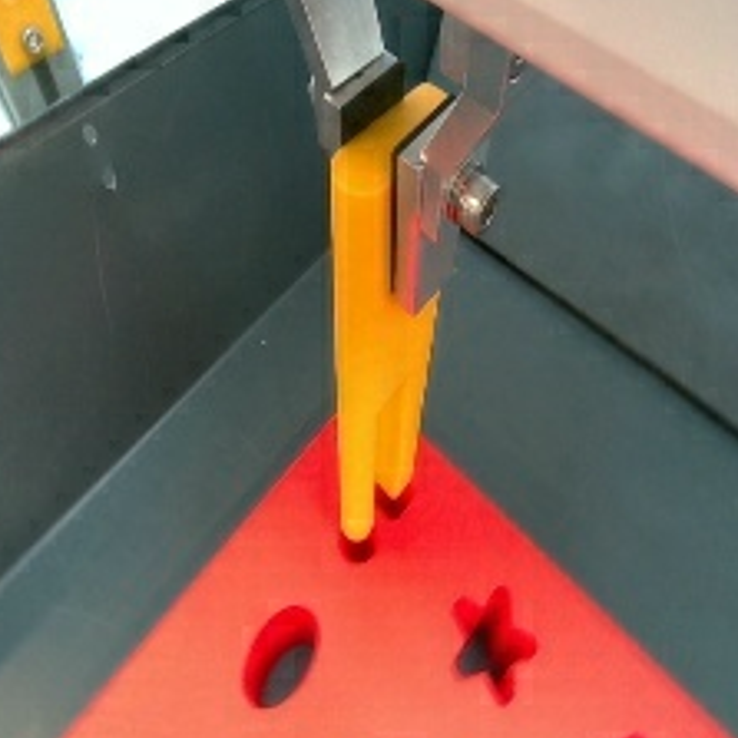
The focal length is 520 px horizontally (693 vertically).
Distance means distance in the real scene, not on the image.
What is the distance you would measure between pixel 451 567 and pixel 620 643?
0.257 ft

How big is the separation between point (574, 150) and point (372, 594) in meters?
0.28

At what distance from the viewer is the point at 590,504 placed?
0.32 meters

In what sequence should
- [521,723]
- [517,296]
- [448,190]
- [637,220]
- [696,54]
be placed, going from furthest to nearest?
1. [517,296]
2. [637,220]
3. [521,723]
4. [448,190]
5. [696,54]

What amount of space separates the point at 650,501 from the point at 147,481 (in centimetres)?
31.2

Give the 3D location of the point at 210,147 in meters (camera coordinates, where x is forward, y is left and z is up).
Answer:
(0.311, 0.097, 0.101)

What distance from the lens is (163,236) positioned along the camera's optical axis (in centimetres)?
30.6

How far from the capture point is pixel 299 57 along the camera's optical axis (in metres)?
0.34

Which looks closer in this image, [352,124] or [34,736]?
[352,124]

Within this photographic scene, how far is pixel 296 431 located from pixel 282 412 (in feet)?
0.05

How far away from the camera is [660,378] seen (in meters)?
0.36

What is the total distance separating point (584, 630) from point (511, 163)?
0.26 meters

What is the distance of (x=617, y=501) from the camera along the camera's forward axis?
31.9 cm

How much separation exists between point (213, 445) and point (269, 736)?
0.504ft

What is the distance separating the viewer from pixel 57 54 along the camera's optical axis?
0.28 metres

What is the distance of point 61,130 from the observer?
0.821 ft

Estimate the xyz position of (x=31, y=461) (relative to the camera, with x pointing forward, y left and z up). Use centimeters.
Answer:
(28.3, 18.7, -3.9)

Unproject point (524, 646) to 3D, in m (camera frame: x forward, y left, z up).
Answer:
(0.239, -0.072, -0.096)

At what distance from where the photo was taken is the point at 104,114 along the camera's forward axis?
0.26m

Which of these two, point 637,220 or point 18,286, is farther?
point 637,220

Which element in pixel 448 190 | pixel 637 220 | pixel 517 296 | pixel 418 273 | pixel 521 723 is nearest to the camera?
pixel 448 190

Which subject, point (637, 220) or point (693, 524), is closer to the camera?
point (693, 524)

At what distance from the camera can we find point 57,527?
0.30 m
